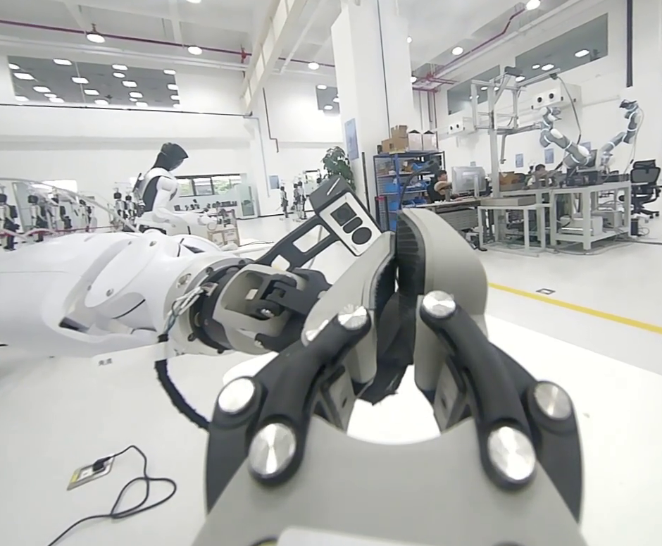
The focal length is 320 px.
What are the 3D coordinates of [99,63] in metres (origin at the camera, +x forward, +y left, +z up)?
(7.201, 4.752, 4.506)

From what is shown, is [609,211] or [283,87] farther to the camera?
[283,87]

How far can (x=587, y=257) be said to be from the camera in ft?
9.582

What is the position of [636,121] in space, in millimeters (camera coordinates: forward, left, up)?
(2779, -3506, 1728)

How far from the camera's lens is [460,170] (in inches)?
160.73

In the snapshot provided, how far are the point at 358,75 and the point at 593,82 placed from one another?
507.9 cm

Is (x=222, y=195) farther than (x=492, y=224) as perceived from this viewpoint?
Yes

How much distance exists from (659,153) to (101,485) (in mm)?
8008

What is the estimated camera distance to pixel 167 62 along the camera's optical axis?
731.9 centimetres

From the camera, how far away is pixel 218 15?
20.793 feet

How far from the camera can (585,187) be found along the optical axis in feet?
9.343

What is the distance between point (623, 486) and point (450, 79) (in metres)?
8.577

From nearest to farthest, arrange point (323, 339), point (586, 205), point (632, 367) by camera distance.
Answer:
1. point (323, 339)
2. point (632, 367)
3. point (586, 205)

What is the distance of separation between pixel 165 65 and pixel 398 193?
252.99 inches

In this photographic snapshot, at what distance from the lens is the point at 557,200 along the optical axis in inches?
128.73

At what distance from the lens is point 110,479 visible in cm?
94.7

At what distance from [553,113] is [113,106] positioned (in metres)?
8.511

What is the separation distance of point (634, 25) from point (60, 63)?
37.495 ft

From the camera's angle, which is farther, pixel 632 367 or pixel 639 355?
pixel 639 355

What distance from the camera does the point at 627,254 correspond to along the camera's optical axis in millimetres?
2815

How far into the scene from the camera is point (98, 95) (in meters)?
7.395

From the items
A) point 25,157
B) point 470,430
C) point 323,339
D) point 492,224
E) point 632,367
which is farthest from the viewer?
point 25,157

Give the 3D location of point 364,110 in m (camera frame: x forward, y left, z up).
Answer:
(4.563, -0.530, 2.542)
